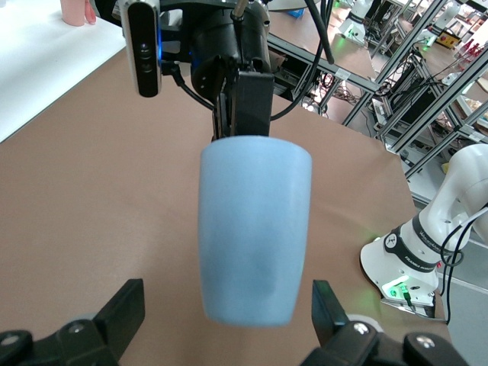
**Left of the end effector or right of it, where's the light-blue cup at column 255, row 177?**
right

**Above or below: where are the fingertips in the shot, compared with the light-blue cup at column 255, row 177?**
below

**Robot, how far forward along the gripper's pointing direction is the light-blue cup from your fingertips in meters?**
0.071

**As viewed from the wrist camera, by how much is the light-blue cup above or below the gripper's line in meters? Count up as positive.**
+0.063

